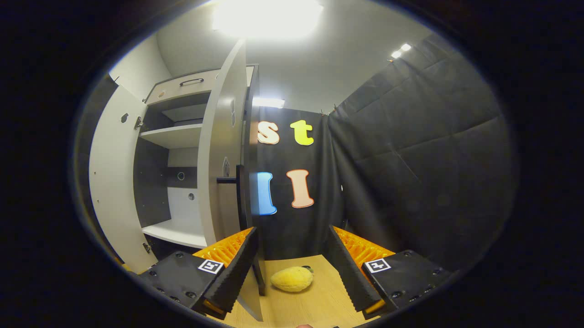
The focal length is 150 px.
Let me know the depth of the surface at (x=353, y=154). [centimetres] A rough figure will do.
90 centimetres
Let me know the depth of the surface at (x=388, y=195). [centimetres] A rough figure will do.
62 centimetres
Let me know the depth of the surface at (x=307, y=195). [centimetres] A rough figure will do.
98 centimetres
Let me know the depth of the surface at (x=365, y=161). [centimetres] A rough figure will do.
80 centimetres
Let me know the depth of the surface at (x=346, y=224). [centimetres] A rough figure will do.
92 centimetres
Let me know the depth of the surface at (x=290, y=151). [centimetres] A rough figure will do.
104 centimetres
